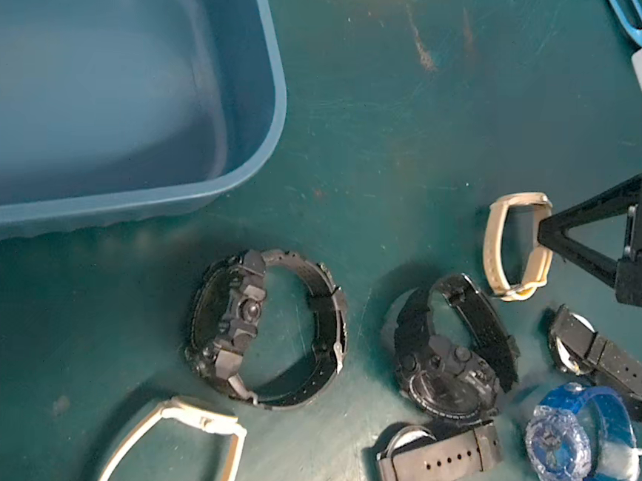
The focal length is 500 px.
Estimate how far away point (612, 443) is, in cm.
30.7
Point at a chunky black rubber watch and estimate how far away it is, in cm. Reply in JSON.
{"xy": [231, 295], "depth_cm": 21.5}
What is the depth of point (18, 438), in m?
0.210
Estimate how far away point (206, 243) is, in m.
0.260
